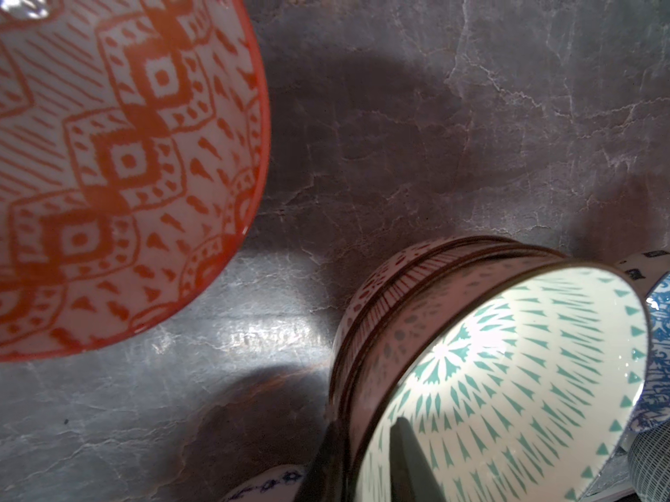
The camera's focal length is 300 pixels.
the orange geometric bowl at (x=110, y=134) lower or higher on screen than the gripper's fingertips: Higher
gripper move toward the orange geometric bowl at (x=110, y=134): Left by 9.2 cm, up by 7.9 cm and forward by 5.3 cm
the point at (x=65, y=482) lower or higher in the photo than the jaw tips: Lower
